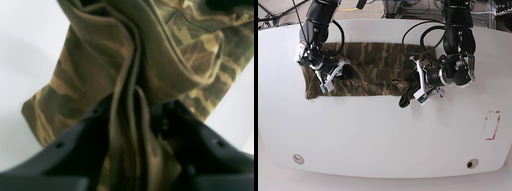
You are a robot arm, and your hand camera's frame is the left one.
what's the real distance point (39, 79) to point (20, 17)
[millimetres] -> About 83 millimetres.
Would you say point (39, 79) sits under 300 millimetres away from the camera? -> Yes.
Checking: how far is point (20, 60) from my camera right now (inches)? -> About 7.7 inches.
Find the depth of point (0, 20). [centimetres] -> About 19.7 centimetres.
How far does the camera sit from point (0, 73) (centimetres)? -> About 19.5 centimetres.
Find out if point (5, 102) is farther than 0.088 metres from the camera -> Yes.
